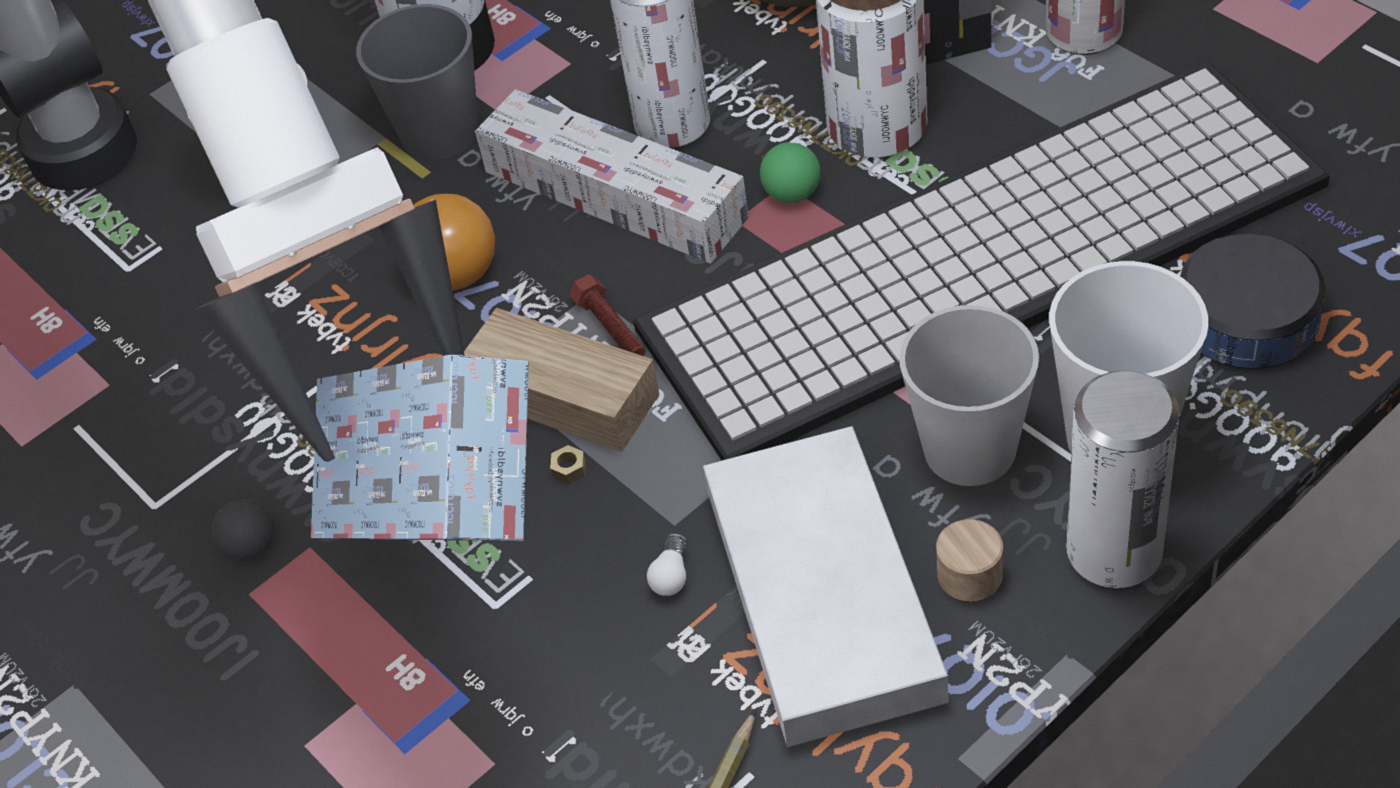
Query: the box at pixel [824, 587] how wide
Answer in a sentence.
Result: I'd say 0.09 m.
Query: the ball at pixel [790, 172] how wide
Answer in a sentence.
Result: I'd say 0.04 m.
